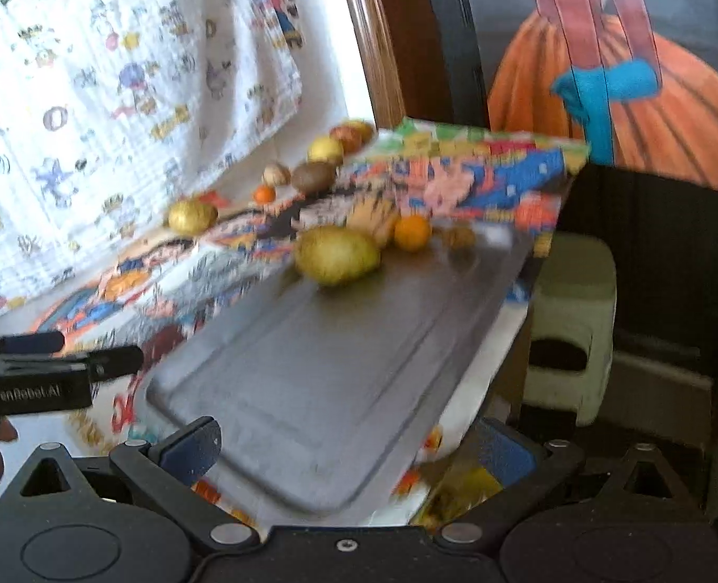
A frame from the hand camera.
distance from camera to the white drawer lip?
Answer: White drawer lip not visible
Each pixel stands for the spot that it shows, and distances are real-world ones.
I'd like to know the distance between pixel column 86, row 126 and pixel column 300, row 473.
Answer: Around 19.2 inches
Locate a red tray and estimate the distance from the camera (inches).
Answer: No red tray in view
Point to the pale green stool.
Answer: column 575, row 326
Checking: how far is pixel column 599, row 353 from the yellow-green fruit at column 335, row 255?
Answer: Around 26.6 inches
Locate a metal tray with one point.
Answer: column 333, row 384
